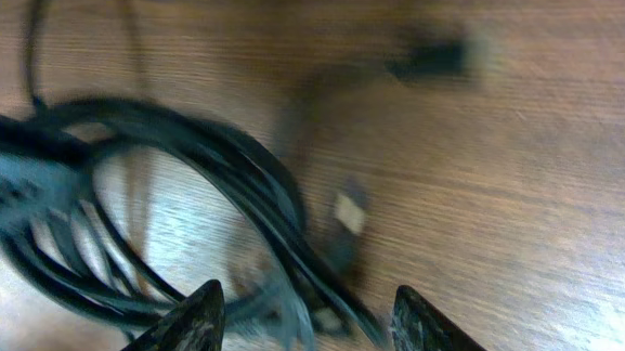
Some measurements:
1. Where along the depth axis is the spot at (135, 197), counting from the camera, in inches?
It's roughly 8.6 in from the lens.
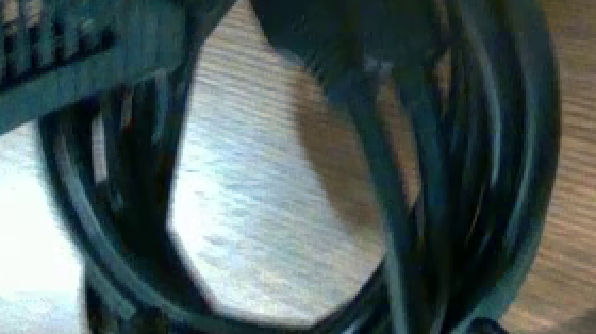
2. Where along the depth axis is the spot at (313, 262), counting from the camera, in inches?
It's roughly 7.7 in from the lens.
